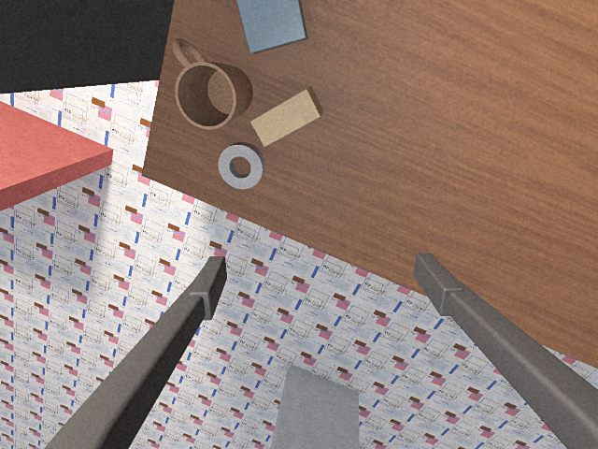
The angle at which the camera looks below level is 64°.
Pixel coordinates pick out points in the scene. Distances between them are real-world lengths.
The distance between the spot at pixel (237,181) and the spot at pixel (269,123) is 11.2 centimetres.
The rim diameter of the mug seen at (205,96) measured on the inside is 6.5 centimetres.
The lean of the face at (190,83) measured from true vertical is 1°.
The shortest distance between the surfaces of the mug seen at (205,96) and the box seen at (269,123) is 1.5 centimetres.
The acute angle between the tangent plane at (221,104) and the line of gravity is 89°.
